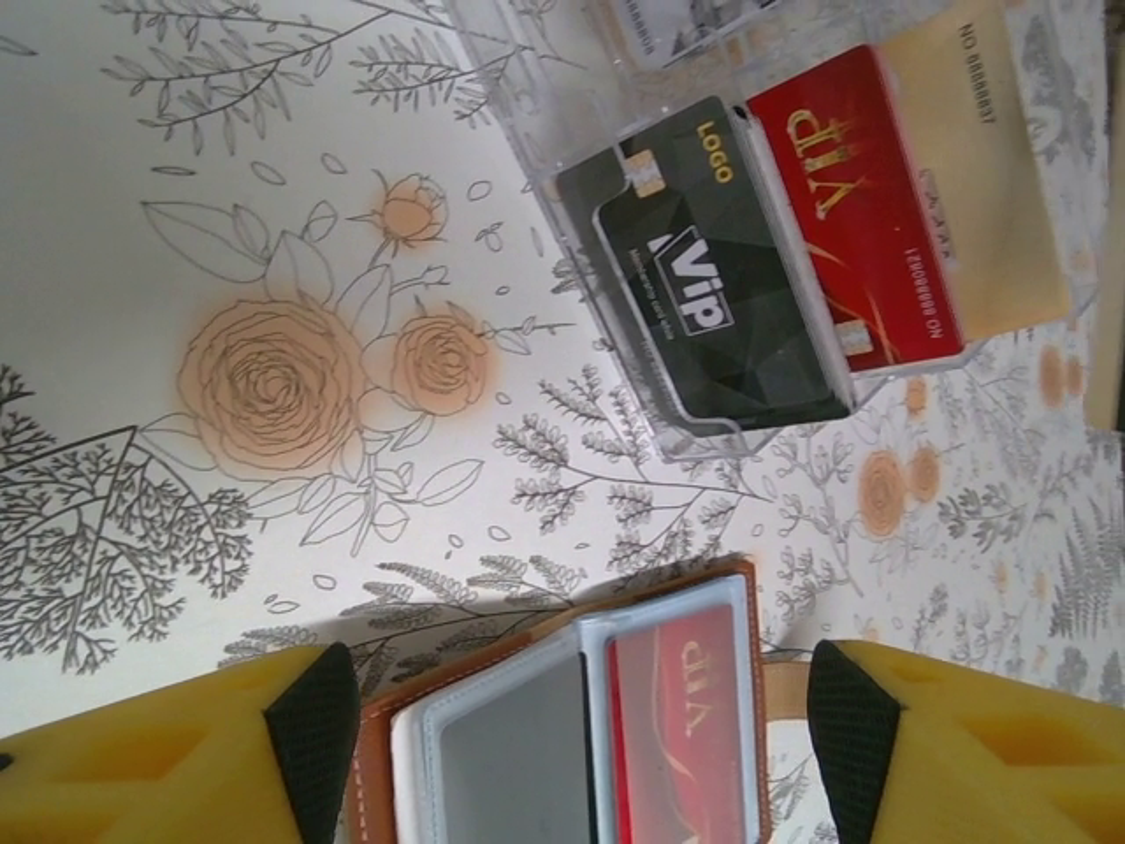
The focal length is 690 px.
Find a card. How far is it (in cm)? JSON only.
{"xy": [830, 123], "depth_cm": 17.7}
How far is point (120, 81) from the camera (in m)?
0.137
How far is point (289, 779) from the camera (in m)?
0.074
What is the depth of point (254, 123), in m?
0.152
